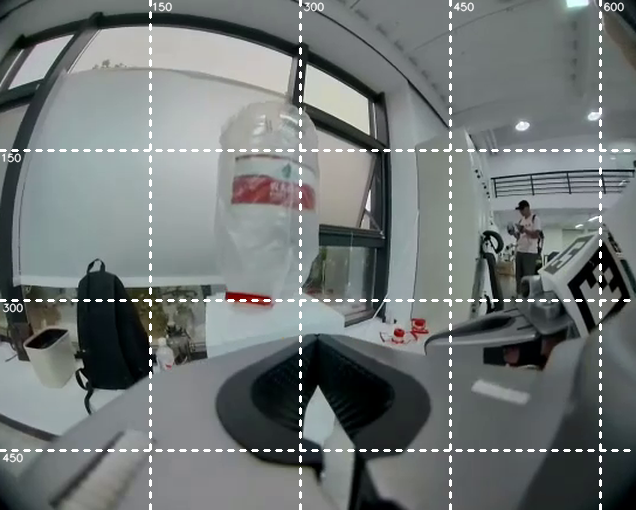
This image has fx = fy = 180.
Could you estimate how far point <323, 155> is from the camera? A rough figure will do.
1.17 m
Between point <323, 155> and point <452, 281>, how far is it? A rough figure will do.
1.25 m
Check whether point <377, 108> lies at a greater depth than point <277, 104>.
yes
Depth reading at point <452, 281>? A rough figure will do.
1.00 m
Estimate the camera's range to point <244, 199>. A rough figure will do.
0.31 m
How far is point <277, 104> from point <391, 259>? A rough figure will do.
1.36 m
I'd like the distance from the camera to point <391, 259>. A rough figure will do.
1.41 m
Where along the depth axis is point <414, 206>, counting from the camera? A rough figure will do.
1.23 m
